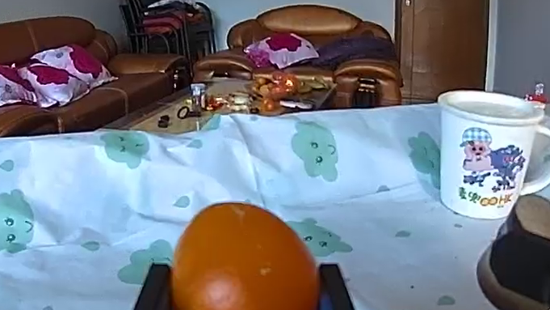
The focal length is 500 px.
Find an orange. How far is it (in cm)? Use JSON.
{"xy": [246, 285], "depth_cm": 10.0}
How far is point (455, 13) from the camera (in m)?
3.988
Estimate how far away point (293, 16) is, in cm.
397.6
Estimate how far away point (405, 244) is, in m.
0.360
